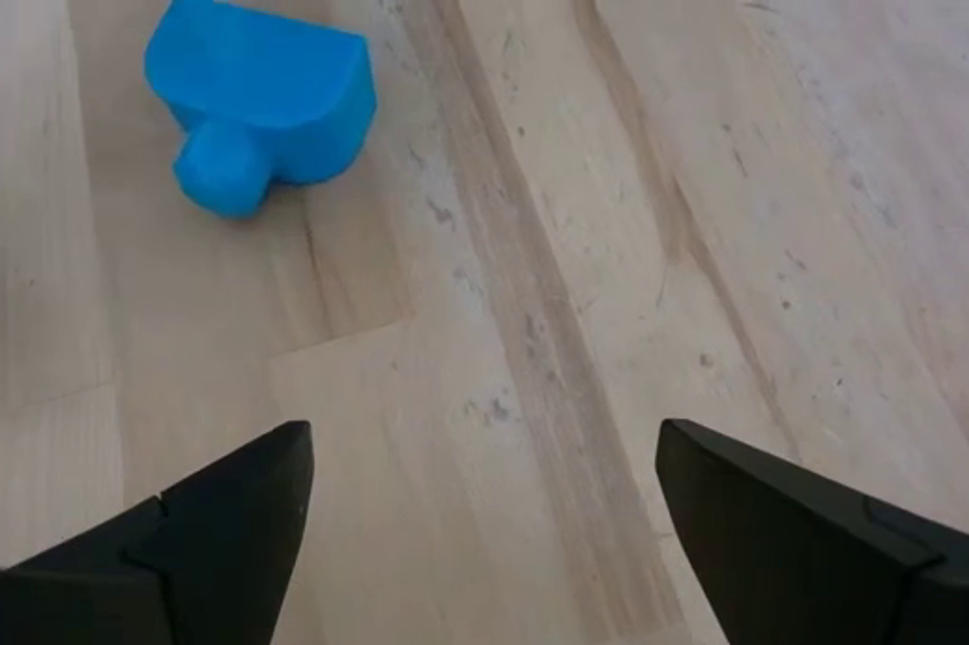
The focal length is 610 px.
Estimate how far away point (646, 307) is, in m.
0.185
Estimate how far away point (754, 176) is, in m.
0.197
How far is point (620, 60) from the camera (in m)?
0.213
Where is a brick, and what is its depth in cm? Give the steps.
Pixel: (259, 101)
Endpoints: (155, 92), (362, 141)
Size in pixels = √((362 − 155)² + (141 − 92)²) = 213 px
True size ≈ 6.2 cm
Depth = focal length × true size / size in pixels = 610 × 6.2 / 213 = 17.8 cm
